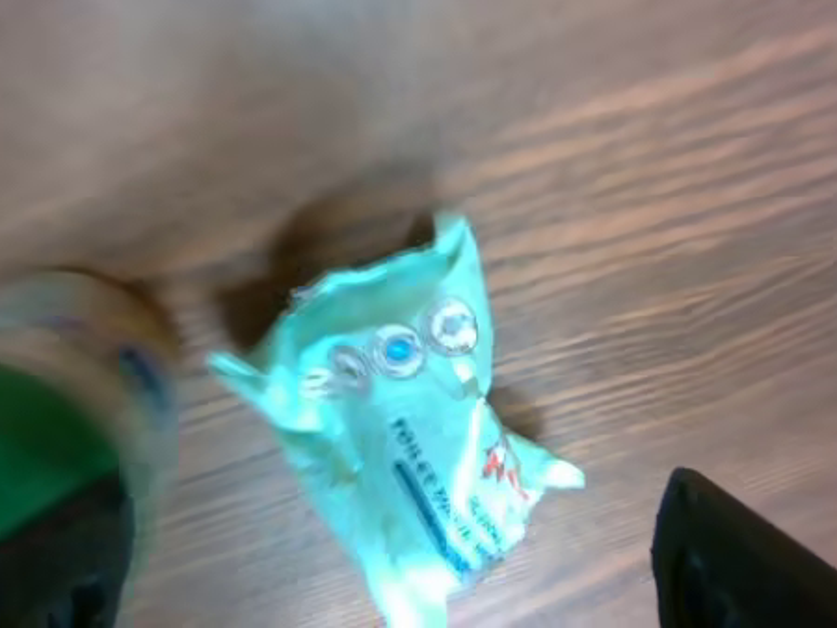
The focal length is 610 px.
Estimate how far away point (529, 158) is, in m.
0.175
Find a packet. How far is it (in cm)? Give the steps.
Location: (402, 431)
Edges: (325, 274), (513, 549)
Size in pixels = sqrt((513 - 325)**2 + (549 - 274)**2) = 333 px
Physical size ~ 9.2 cm
Distance = focal length * physical size / size in pixels = 610 * 9.2 / 333 = 16.9 cm
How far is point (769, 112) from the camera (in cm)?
17.9
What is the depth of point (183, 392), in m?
0.186
